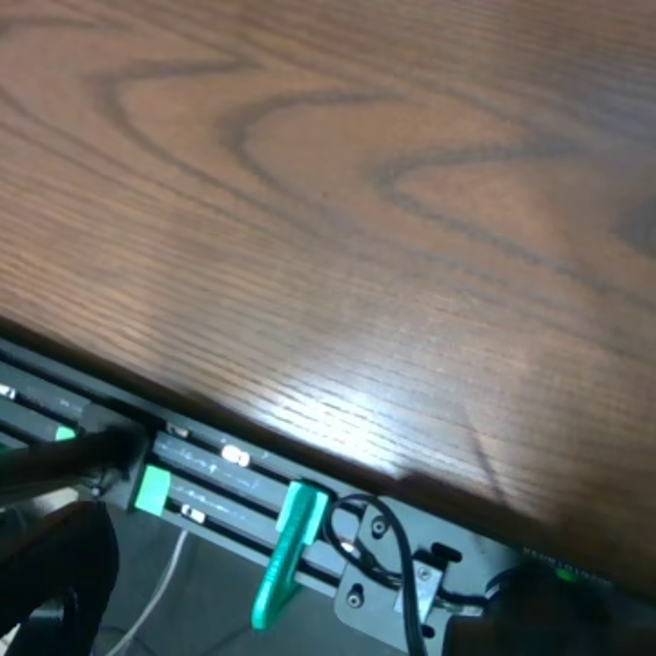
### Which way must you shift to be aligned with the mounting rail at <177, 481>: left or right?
Left

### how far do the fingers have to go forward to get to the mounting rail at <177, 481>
19.0 cm

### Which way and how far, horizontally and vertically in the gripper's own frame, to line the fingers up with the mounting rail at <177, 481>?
11.8 cm left, 14.4 cm down

